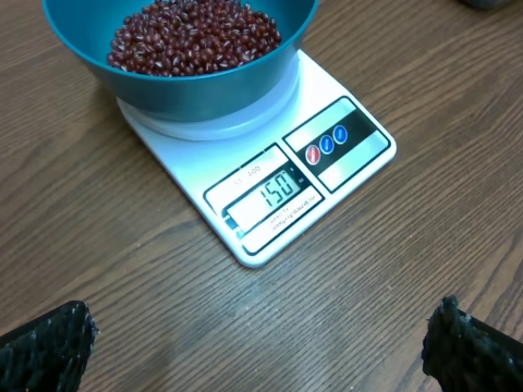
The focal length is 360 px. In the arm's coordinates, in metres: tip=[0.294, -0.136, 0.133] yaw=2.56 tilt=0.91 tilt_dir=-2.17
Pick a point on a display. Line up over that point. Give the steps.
Display: pixel (281, 191)
Spot straight below the gripper: (258, 348)
Error right in the picture ~ 0.014 m
Error up in the picture ~ 0.103 m
Picture right, in the arm's axes = (cos(yaw), sin(yaw)) = (cos(2.56), sin(2.56)) = (-0.836, 0.549)
Picture up, in the arm's axes = (-sin(yaw), cos(yaw)) = (-0.549, -0.836)
Move = error right * picture right + error up * picture up = 0.014 * (-0.836, 0.549) + 0.103 * (-0.549, -0.836) = (-0.068, -0.078) m
Goal = tip + move = (0.294, -0.136) + (-0.068, -0.078) = (0.226, -0.214) m
Distance to move = sqrt((-0.068)**2 + (-0.078)**2) = 0.103 m
Already lined up (within 0.02 m)? 0.103 >= 0.02, so no
